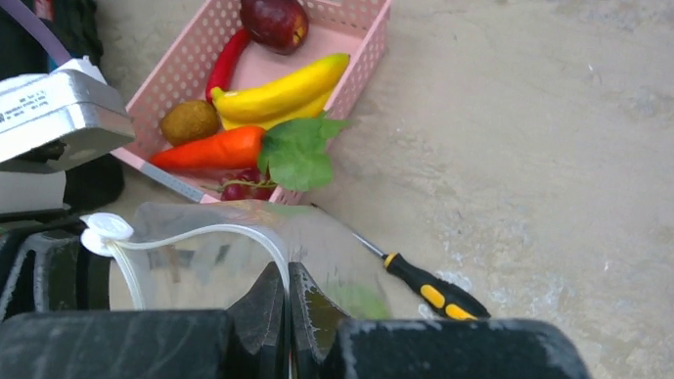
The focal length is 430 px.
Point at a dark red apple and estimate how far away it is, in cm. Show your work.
Location: (272, 14)
Endpoints: (240, 1), (306, 36)
Size in the image = sqrt((306 - 240)**2 + (36 - 1)**2) = 75 px
Actual size ~ 9.0 cm
Distance = focal length * actual size / size in the image = 430 * 9.0 / 75 = 51.6 cm
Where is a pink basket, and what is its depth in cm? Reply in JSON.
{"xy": [347, 30], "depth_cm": 53.4}
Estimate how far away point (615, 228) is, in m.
0.386
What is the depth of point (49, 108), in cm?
14.9
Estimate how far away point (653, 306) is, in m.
0.355
